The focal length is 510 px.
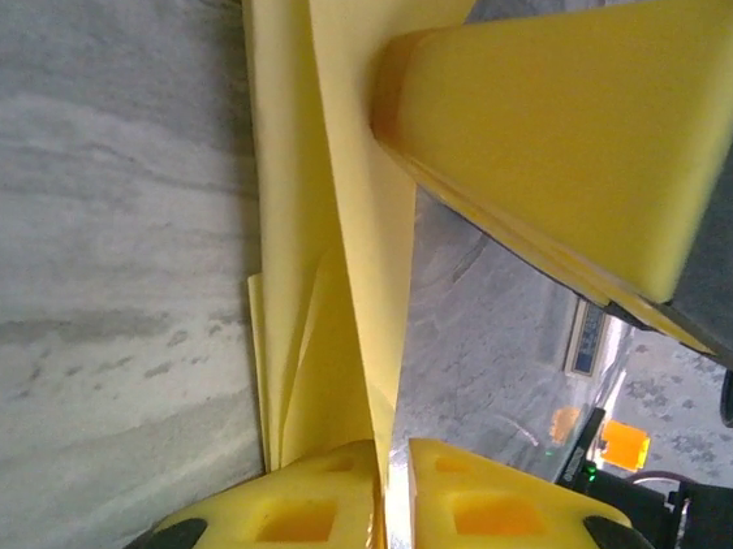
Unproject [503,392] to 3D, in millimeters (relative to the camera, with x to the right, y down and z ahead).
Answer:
(50, 43, 185)

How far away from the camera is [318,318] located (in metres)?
0.076

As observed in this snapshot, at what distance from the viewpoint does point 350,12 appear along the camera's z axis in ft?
0.215

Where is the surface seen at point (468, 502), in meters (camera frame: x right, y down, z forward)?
(0.014, 0.031, 0.070)

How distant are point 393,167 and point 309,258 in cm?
2.1

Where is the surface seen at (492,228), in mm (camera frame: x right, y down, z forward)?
(22, -8, 89)

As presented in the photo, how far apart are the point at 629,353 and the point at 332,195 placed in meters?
0.671

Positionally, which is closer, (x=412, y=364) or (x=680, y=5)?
(x=680, y=5)

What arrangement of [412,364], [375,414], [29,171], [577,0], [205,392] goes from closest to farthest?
[29,171], [205,392], [375,414], [412,364], [577,0]

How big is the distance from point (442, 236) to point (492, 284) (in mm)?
43

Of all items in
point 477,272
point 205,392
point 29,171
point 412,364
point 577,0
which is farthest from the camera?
point 577,0

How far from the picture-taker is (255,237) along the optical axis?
0.068 metres

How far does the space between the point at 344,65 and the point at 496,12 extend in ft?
0.210

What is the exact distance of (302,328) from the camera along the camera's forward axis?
75 millimetres

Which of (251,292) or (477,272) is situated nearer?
(251,292)

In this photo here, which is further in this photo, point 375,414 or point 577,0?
point 577,0

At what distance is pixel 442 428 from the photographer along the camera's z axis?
141 mm

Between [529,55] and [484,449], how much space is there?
153 millimetres

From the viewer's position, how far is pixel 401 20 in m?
0.073

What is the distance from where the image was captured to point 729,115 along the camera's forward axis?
51mm

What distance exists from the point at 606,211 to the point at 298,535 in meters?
0.059

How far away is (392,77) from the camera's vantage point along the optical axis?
0.232 ft

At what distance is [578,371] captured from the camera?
271mm
